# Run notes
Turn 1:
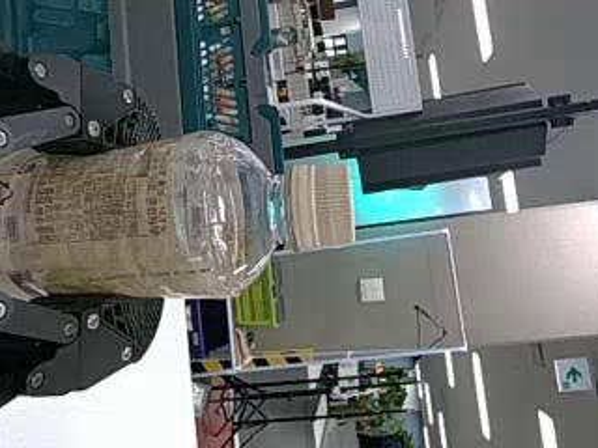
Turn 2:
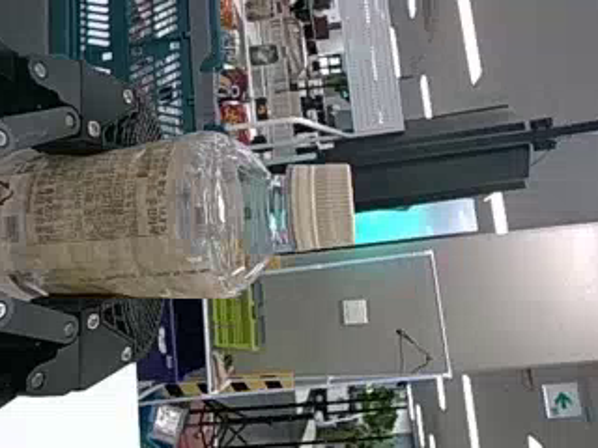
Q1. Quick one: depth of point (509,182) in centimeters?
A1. 151 centimeters

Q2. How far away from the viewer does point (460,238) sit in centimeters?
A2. 211 centimeters

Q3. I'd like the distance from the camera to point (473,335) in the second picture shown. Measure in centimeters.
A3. 204 centimeters

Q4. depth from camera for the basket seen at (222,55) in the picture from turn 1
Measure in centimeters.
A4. 59 centimeters

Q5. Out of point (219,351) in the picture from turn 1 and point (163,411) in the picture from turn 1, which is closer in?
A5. Point (163,411) in the picture from turn 1

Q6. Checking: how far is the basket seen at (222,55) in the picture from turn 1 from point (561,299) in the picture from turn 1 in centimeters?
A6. 215 centimeters

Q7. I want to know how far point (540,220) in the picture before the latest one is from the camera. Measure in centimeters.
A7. 209 centimeters

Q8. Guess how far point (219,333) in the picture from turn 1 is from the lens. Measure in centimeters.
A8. 212 centimeters

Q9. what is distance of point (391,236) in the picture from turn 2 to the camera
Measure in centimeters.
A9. 221 centimeters

